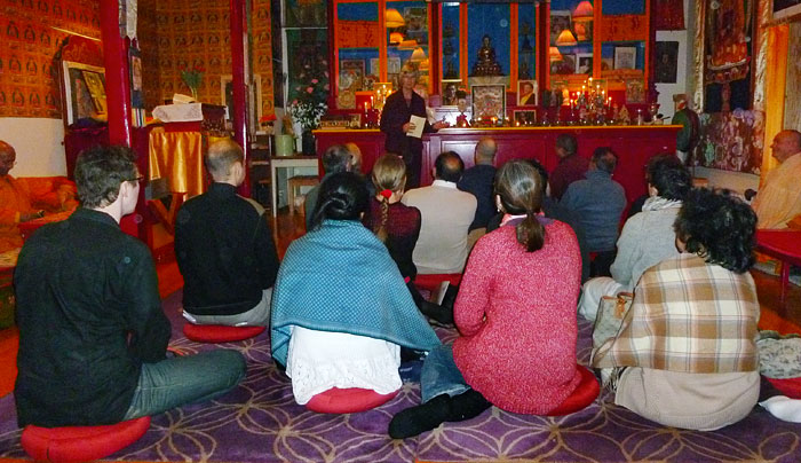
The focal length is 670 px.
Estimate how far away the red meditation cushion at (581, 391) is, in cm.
277.1
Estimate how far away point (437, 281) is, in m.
4.406
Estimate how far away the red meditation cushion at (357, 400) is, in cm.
277.0
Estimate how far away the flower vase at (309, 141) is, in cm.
1036.7
